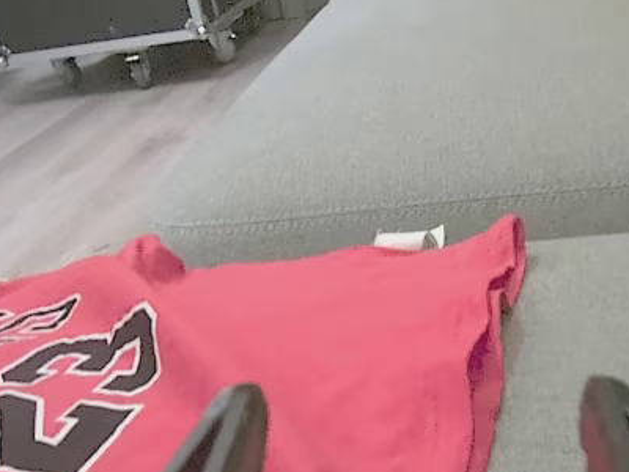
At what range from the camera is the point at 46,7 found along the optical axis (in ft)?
8.772

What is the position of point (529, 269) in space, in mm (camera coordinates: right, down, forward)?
(99, 15, 351)

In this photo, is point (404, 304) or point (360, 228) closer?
point (404, 304)

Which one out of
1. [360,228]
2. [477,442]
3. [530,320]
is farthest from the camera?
[360,228]

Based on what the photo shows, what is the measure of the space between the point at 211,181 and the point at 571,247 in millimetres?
335

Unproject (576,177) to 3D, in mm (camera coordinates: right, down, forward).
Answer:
(184, -42, 538)

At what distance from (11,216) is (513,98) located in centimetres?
139.6

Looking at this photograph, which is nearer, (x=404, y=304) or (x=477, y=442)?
(x=477, y=442)

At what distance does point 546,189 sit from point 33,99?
102.14 inches

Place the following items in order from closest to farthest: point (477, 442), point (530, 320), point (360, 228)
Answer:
1. point (477, 442)
2. point (530, 320)
3. point (360, 228)

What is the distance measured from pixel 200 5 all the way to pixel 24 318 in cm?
235.6

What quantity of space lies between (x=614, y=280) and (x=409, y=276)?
8.9 centimetres

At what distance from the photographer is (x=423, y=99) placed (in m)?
0.672

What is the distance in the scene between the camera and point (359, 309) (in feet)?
1.033

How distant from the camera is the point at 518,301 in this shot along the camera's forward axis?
1.046 feet

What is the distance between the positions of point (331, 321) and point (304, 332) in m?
0.013

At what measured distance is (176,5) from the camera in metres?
2.602

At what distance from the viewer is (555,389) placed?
250 millimetres

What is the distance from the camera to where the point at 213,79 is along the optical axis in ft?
8.769

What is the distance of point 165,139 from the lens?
2123mm

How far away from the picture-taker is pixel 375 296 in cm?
32.5

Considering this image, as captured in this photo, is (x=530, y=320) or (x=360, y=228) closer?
(x=530, y=320)

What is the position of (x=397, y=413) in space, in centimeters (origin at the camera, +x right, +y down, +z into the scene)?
(2.7, 5.7, 24.5)
